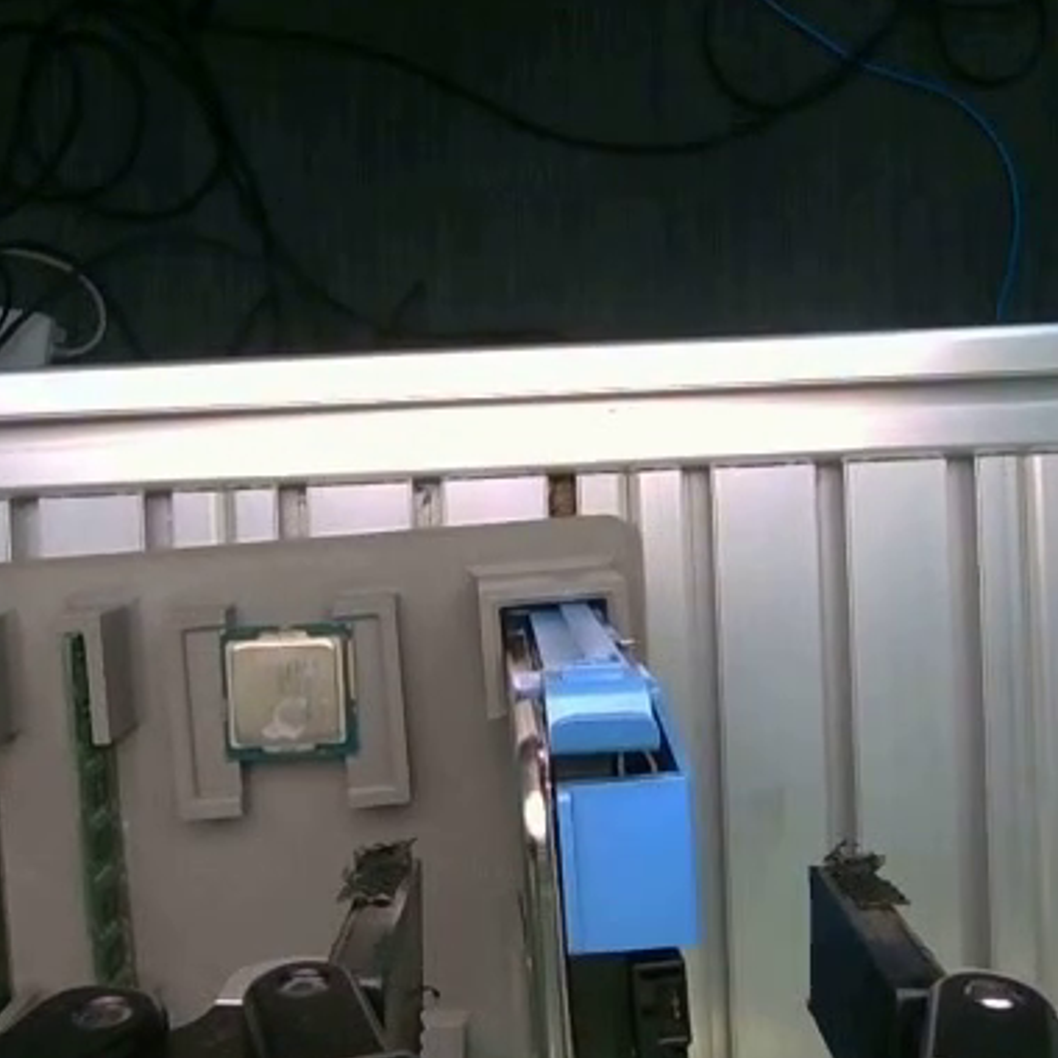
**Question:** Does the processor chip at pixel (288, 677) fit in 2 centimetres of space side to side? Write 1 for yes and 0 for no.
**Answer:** 0

